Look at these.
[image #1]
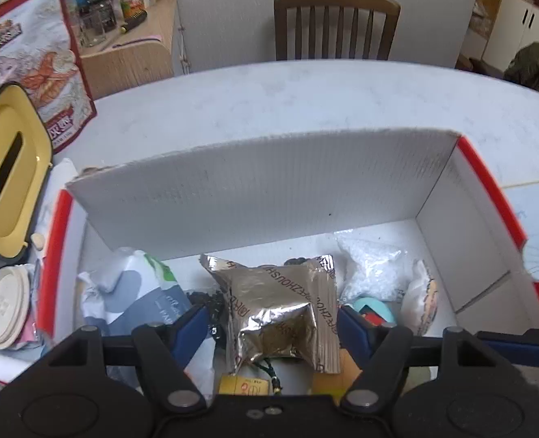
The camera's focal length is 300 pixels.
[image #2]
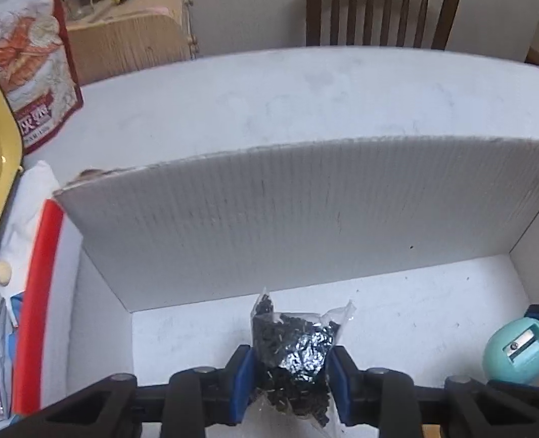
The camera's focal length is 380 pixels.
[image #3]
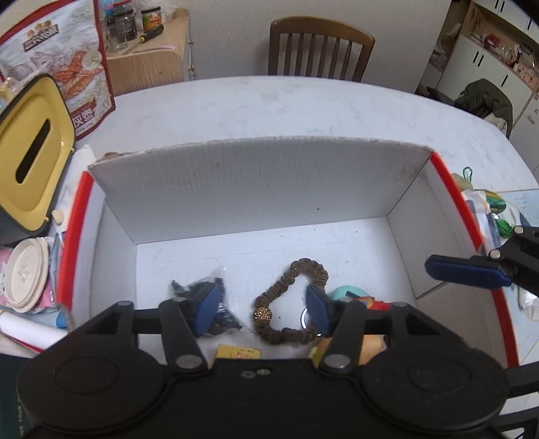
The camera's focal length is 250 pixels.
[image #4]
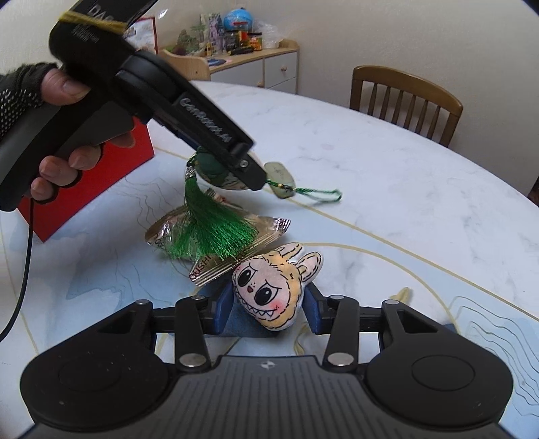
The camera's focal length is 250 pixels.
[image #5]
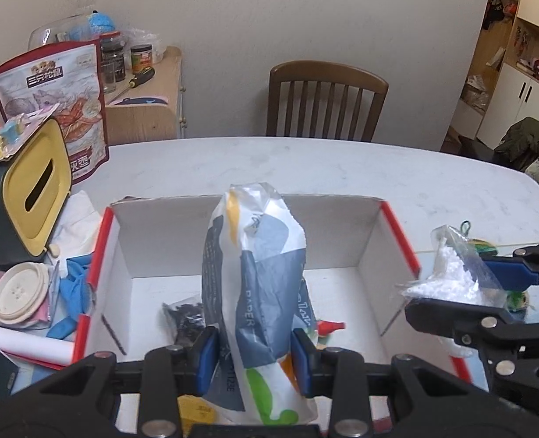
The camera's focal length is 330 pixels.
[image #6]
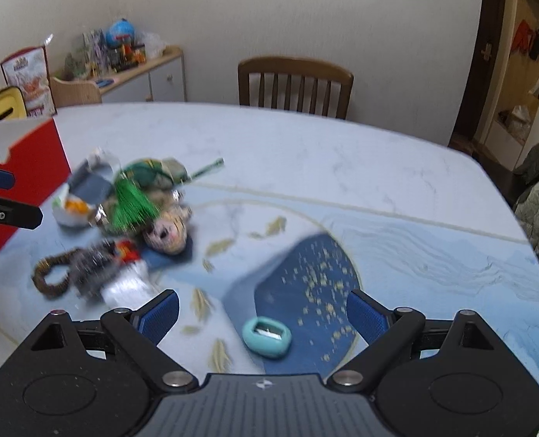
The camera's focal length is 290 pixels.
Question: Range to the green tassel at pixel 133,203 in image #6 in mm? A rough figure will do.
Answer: around 277mm

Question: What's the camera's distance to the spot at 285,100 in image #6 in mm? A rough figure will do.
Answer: around 1126mm

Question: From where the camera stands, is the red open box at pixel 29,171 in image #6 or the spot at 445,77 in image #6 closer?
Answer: the red open box at pixel 29,171 in image #6

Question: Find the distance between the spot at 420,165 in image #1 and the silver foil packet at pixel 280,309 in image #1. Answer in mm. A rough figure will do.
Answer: around 148mm

